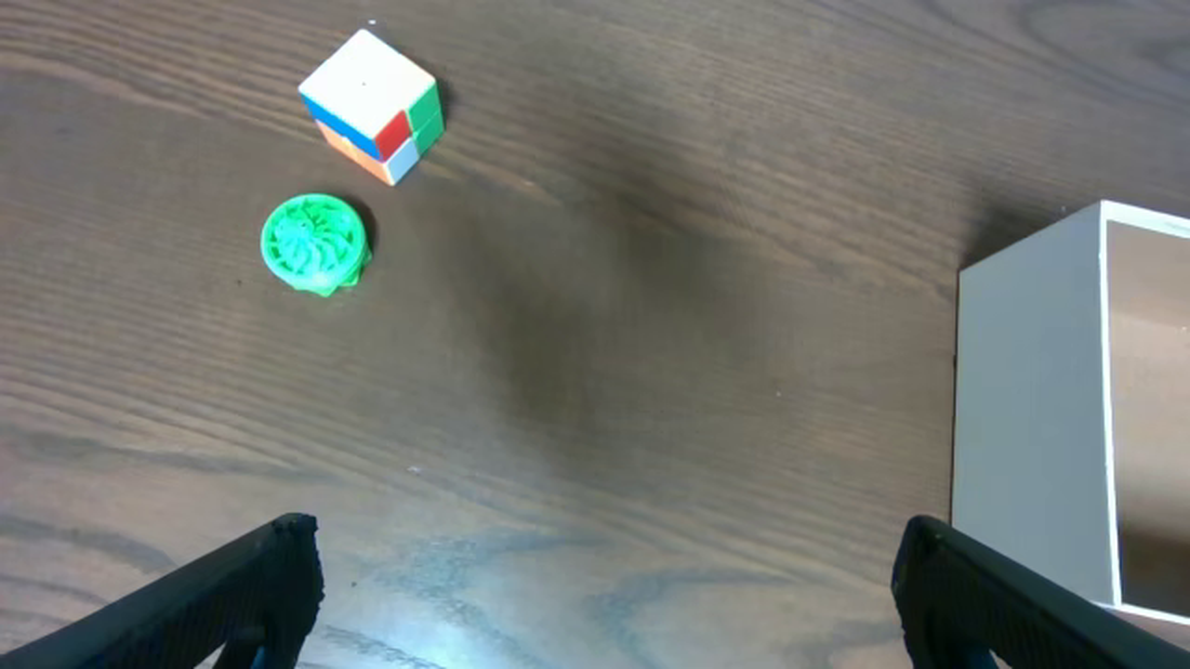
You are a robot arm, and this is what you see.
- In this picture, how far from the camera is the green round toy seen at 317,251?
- The green round toy seen at 317,251 lies at roughly 31.4 centimeters from the camera.
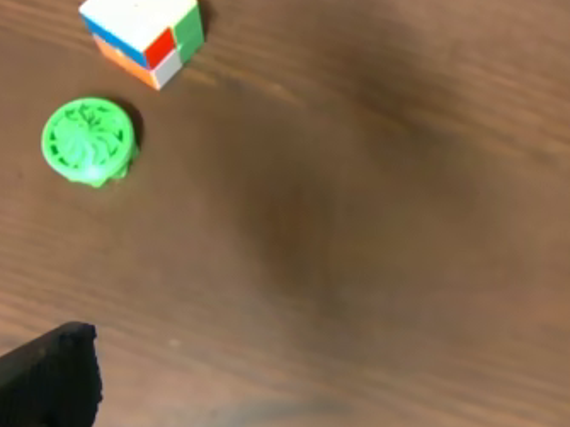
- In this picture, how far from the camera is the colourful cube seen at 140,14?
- The colourful cube seen at 140,14 lies at roughly 33.3 centimeters from the camera.
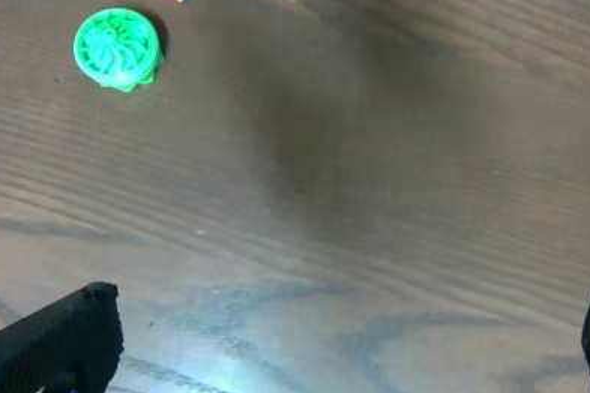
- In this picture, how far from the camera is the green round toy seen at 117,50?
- The green round toy seen at 117,50 lies at roughly 31.0 centimeters from the camera.
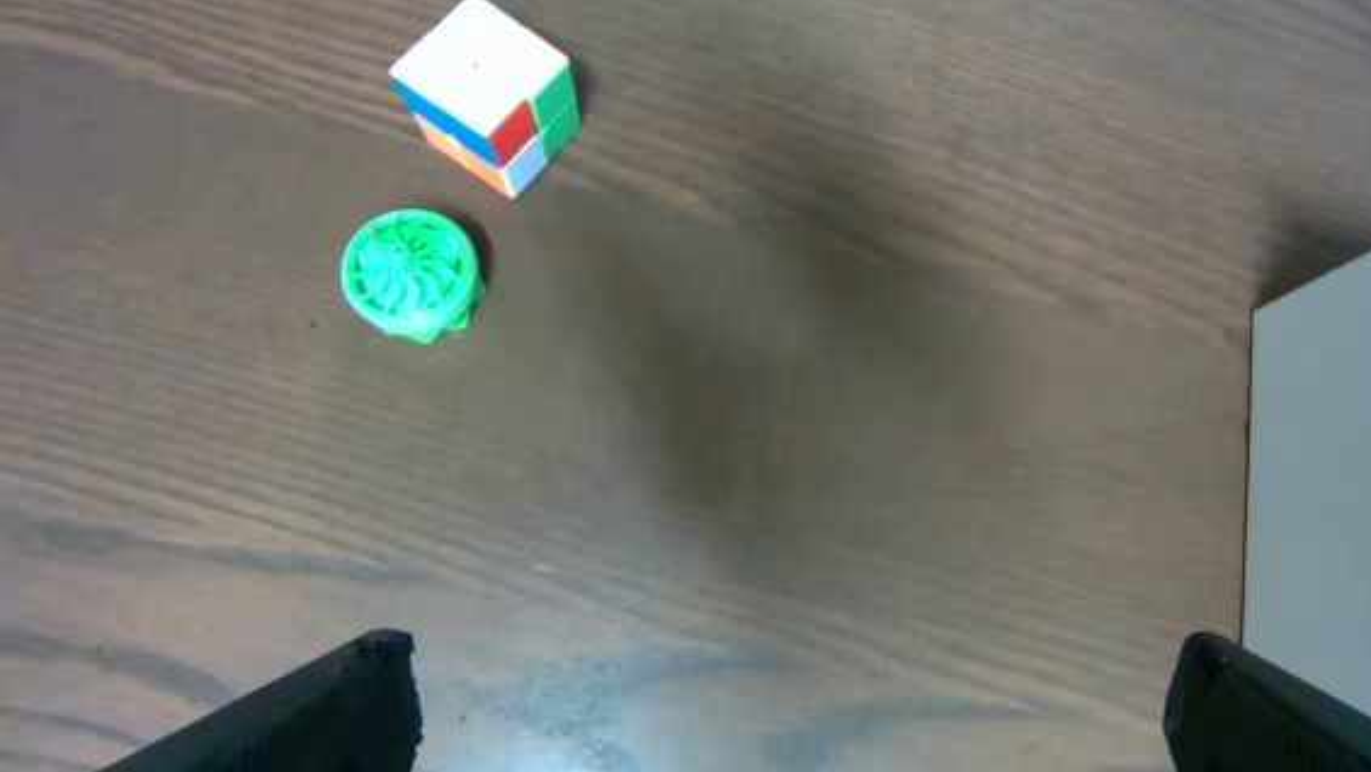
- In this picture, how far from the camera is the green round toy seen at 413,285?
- The green round toy seen at 413,285 lies at roughly 31.4 centimeters from the camera.
